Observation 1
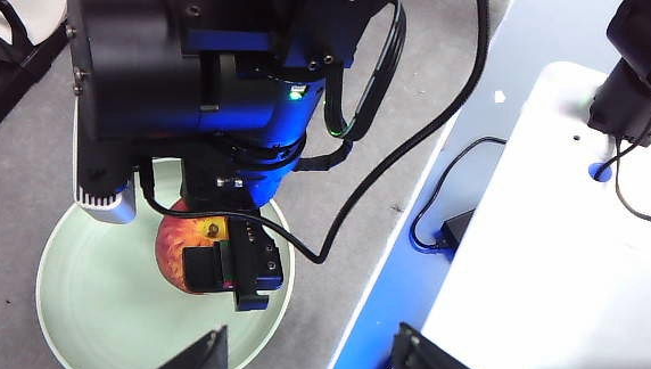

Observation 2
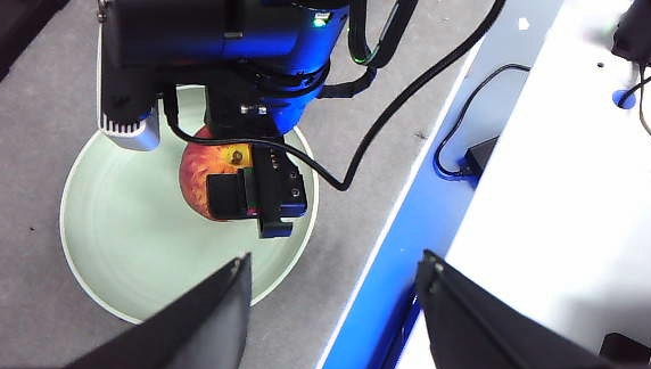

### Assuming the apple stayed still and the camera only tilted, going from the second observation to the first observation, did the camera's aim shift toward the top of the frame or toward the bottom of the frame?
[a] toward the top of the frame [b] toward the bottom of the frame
a

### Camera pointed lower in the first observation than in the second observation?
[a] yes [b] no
b

